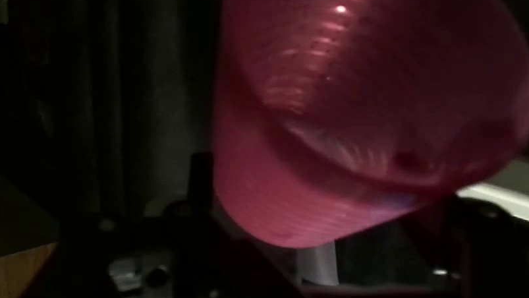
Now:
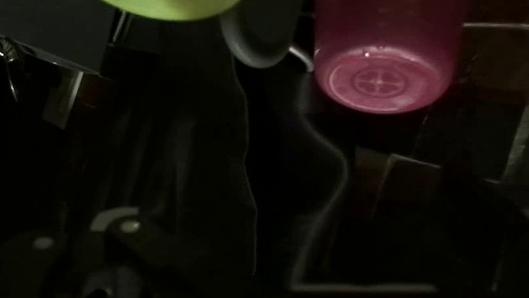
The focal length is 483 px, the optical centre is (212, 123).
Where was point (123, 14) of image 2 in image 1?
out of view
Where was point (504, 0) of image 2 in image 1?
out of view
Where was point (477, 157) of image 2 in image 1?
out of view
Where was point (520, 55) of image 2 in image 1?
out of view
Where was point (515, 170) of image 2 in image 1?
out of view
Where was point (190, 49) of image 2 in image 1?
out of view
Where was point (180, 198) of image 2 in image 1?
[181, 55]
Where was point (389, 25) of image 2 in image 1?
out of view
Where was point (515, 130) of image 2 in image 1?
out of view
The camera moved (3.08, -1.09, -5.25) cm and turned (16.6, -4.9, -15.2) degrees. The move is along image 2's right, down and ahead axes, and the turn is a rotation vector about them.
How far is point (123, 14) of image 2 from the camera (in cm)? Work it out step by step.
In image 1: out of view, so can't triangulate
Estimated depth: about 50.7 cm
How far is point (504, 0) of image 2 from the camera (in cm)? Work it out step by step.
In image 1: out of view, so can't triangulate
Estimated depth: about 30.5 cm
